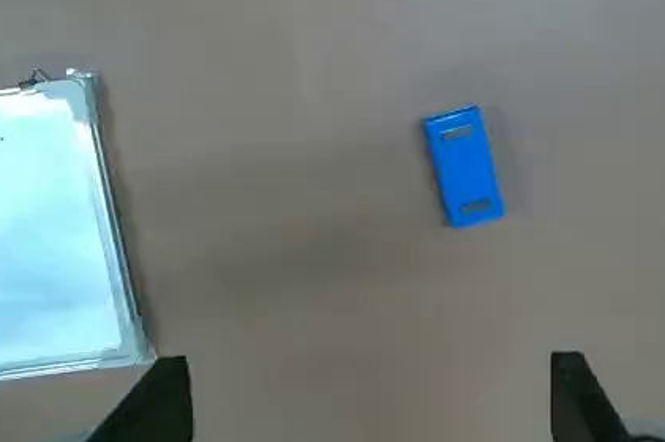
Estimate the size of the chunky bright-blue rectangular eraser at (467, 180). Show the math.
True size ≈ 10.7 cm
Opposite edges: (450, 112), (478, 222)
Apparent size = √((478 − 450)² + (222 − 112)²) = 114 px
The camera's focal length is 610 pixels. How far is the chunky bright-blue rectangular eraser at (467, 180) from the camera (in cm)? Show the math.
Depth = focal length × true size / apparent size = 610 × 10.7 / 114 = 57.3 cm
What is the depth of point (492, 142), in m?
0.60
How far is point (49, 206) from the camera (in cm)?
60.8
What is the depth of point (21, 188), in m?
0.61
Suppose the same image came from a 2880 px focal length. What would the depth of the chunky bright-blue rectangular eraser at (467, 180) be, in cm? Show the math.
Depth = focal length × true size / apparent size = 2880 × 10.7 / 114 = 270.3 cm
